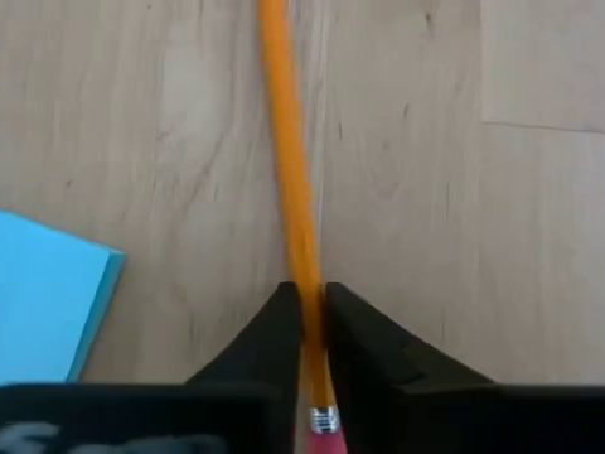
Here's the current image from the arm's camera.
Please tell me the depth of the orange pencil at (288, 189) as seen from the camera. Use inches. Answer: about 4.1 in
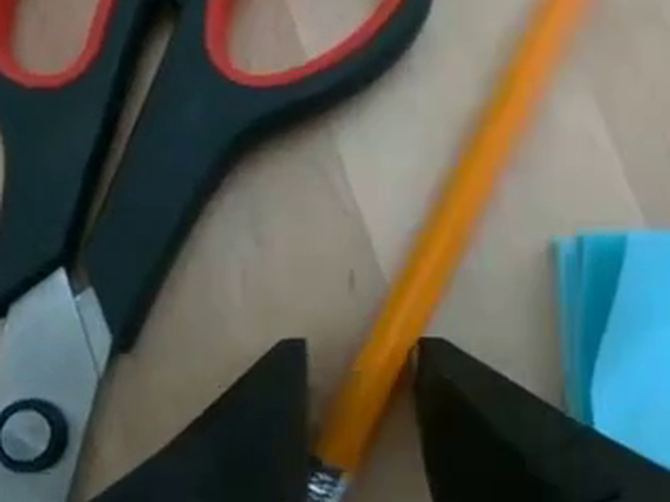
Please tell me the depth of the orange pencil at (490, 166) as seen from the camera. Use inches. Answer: about 4.1 in
